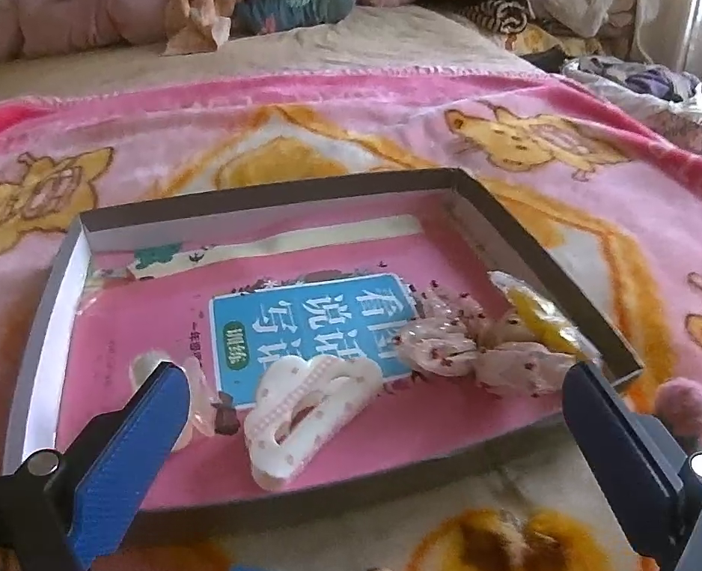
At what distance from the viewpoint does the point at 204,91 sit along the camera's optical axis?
561 mm

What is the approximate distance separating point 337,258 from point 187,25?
0.861 m

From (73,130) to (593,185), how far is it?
606 mm

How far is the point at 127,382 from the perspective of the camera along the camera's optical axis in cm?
23.1

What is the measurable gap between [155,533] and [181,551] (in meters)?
0.019

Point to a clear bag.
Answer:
(538, 324)

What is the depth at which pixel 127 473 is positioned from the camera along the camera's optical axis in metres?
0.080

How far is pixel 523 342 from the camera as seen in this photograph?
21.2cm

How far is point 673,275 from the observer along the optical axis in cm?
30.5

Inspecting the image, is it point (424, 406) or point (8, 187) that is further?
point (8, 187)

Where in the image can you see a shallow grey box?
[254, 202]

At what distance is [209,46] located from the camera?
864mm

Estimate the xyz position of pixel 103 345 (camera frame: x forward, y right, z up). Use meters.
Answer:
(0.249, -0.149, -0.039)

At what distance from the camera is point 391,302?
11.17 inches

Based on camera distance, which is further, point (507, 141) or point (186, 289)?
point (507, 141)

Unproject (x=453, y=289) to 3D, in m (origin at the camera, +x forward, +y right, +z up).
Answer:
(0.298, 0.067, -0.003)

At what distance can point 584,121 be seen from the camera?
53.4cm

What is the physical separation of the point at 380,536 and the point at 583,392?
0.400 ft

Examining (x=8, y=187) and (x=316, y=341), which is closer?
(x=316, y=341)
